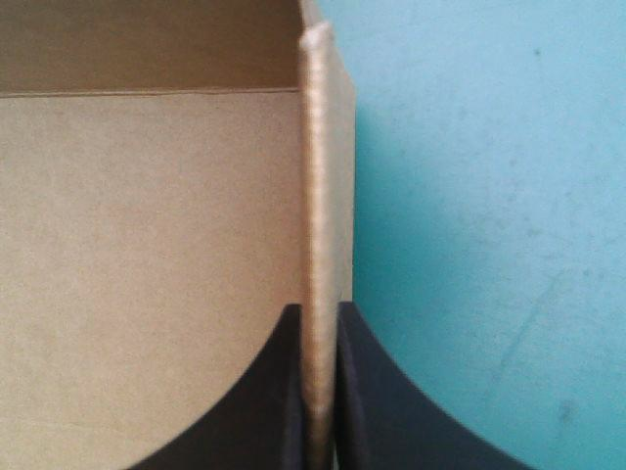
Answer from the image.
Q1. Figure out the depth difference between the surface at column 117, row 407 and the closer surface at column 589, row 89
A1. 0.040 meters

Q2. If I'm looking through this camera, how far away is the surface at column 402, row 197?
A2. 0.206 meters

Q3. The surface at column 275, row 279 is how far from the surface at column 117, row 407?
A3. 0.100 meters

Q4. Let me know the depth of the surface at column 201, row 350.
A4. 0.217 meters

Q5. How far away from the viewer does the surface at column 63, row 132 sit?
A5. 0.217 meters

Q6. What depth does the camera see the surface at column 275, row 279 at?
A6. 0.207 meters

